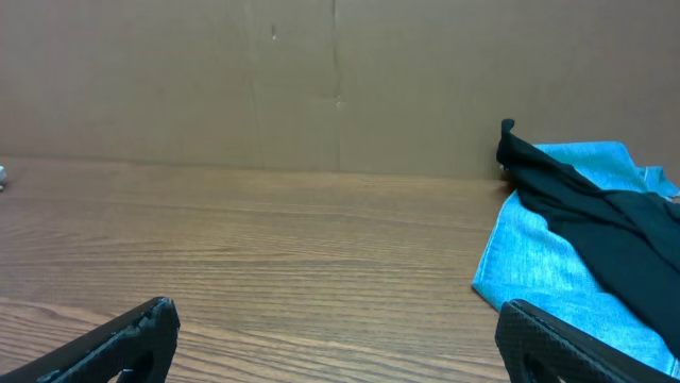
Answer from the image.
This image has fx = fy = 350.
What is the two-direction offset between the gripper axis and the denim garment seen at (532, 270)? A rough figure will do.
right: 21 centimeters, then down: 16 centimeters
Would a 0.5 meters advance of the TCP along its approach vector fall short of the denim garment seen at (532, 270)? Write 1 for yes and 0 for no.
0
